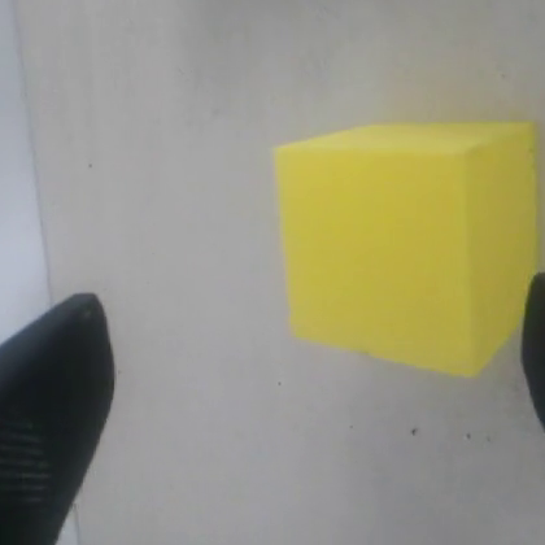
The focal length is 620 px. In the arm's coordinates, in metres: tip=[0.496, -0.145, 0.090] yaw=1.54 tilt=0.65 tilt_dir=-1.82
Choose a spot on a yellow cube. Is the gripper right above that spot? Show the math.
Yellow cube: at (408, 219)
Going straight down, the gripper lands at: (423, 277)
Error right in the image: about -0.006 m
Error up in the image: about 0.015 m
Image right, in the arm's axes = (cos(yaw), sin(yaw)) = (cos(1.54), sin(1.54)) = (0.031, 1.000)
Image up, in the arm's axes = (-sin(yaw), cos(yaw)) = (-1.000, 0.031)
Move = error right * image right + error up * image up = -0.006 * (0.031, 1.000) + 0.015 * (-1.000, 0.031) = (-0.015, -0.006) m
New position = tip + move = (0.496, -0.145) + (-0.015, -0.006) = (0.481, -0.151) m
Distance to move = sqrt((-0.015)^2 + (-0.006)^2) = 0.016 m
Lined up (within 0.02 m)? 0.016 < 0.02, so yes
